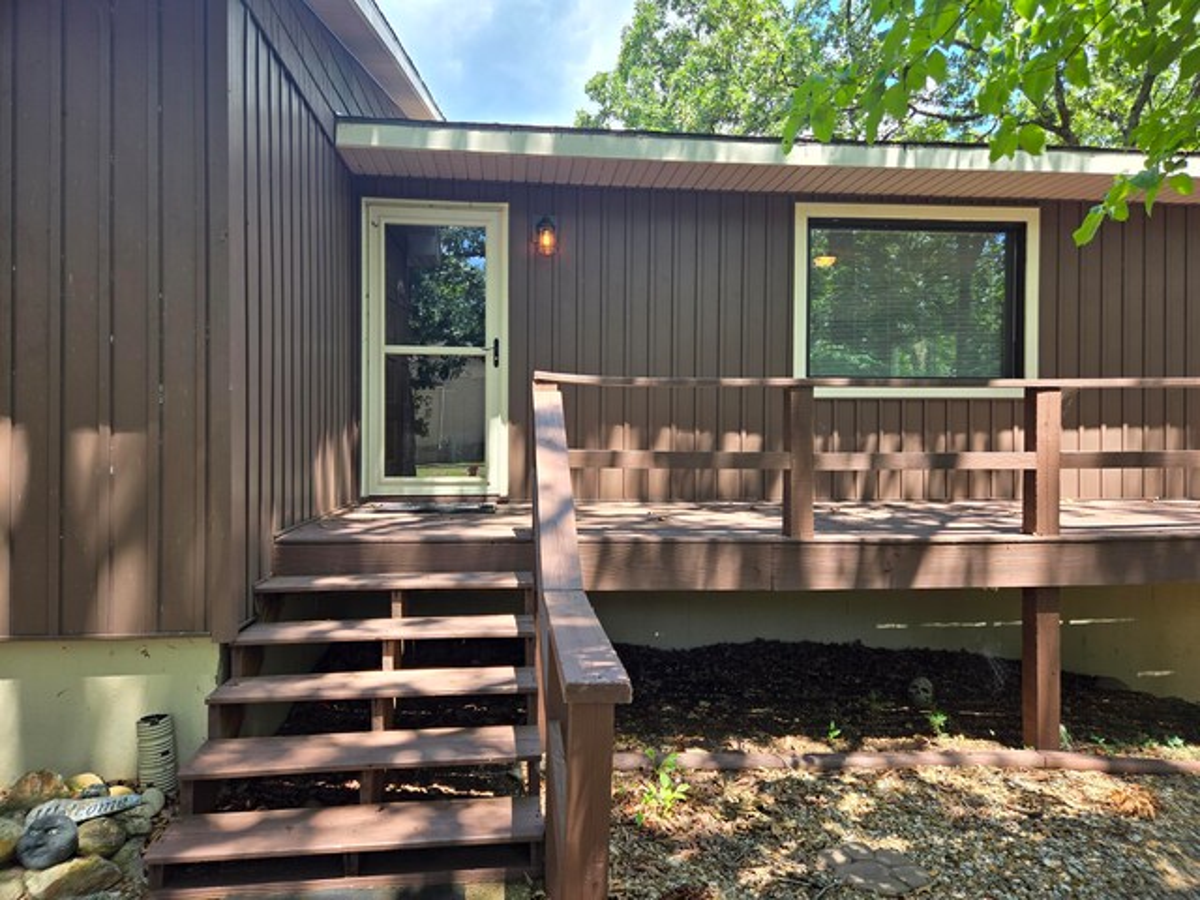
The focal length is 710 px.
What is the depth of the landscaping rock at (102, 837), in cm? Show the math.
Edge pixels: (78, 838), (126, 837)
Actual span ≈ 16.3 cm
Apparent span = √((126 − 78)² + (838 − 837)²) = 48 px
Depth = focal length × actual span ÷ apparent span = 710 × 16.3 ÷ 48 = 241.1 cm
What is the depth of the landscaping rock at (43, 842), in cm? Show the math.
Edge pixels: (17, 842), (78, 842)
Actual span ≈ 19.8 cm
Apparent span = 78 − 17 = 61 px
Depth = focal length × actual span ÷ apparent span = 710 × 19.8 ÷ 61 = 230.5 cm
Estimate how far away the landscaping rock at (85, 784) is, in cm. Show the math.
Edge pixels: (67, 785), (107, 783)
Actual span ≈ 14.7 cm
Apparent span = √((107 − 67)² + (785 − 783)²) = 40 px
Depth = focal length × actual span ÷ apparent span = 710 × 14.7 ÷ 40 = 260.9 cm
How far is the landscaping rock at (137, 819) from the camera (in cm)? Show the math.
Edge pixels: (114, 817), (154, 817)
Actual span ≈ 13.9 cm
Apparent span = 154 − 114 = 40 px
Depth = focal length × actual span ÷ apparent span = 710 × 13.9 ÷ 40 = 246.7 cm
